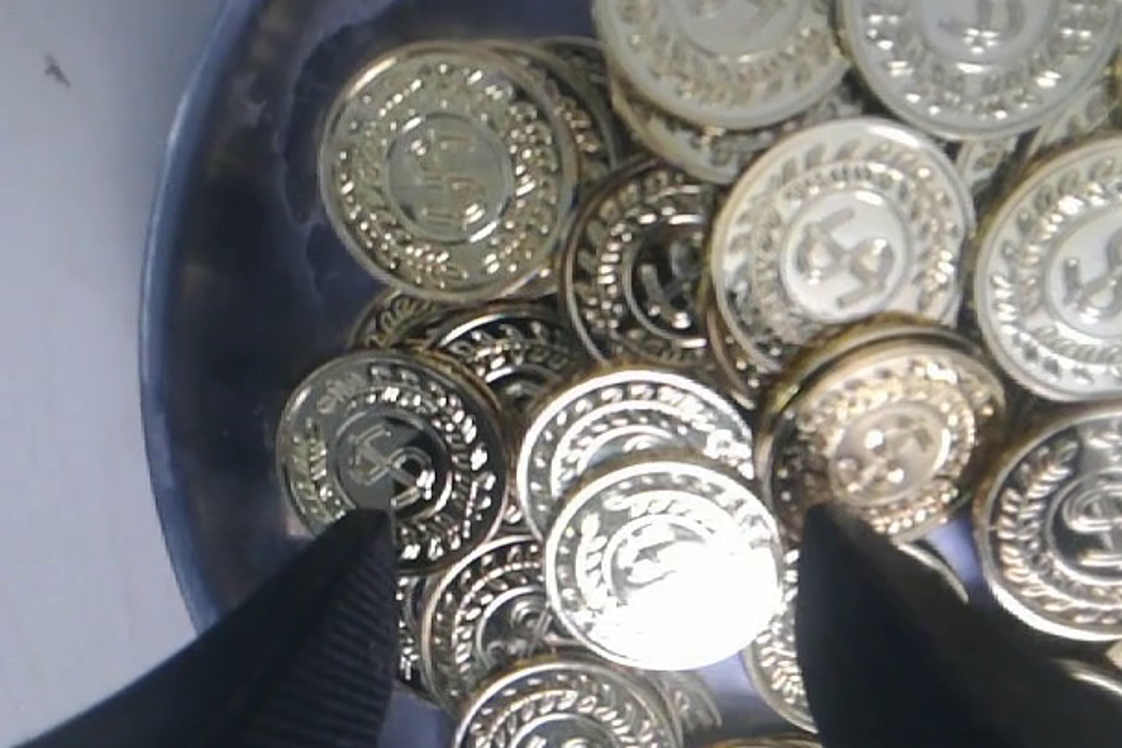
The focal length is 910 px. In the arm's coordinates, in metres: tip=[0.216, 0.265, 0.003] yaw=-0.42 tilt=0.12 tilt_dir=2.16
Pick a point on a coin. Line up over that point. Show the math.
Coin: pixel (976, 19)
Going straight down, the gripper lands at: (605, 545)
Gap right in the picture ~ 0.043 m
Gap up in the picture ~ 0.071 m
Picture right, in the arm's axes = (cos(yaw), sin(yaw)) = (cos(-0.42), sin(-0.42)) = (0.913, -0.408)
Picture up, in the arm's axes = (-sin(yaw), cos(yaw)) = (0.408, 0.913)
Move = gap right * picture right + gap up * picture up = 0.043 * (0.913, -0.408) + 0.071 * (0.408, 0.913) = (0.068, 0.047) m
New position = tip + move = (0.216, 0.265) + (0.068, 0.047) = (0.284, 0.312) m
Length of the move = sqrt(0.068**2 + 0.047**2) = 0.083 m
Lined up already (within 0.02 m)? 0.083 >= 0.02, so no
